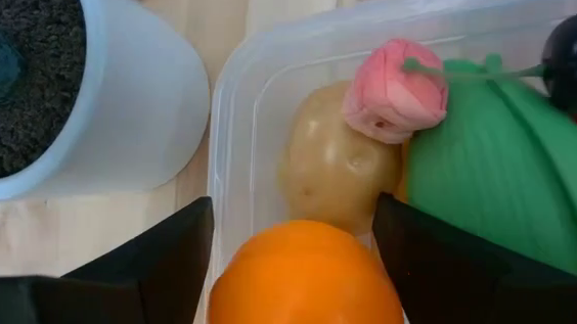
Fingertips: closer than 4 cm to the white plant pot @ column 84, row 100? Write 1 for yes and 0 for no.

0

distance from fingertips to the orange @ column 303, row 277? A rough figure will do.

4 cm

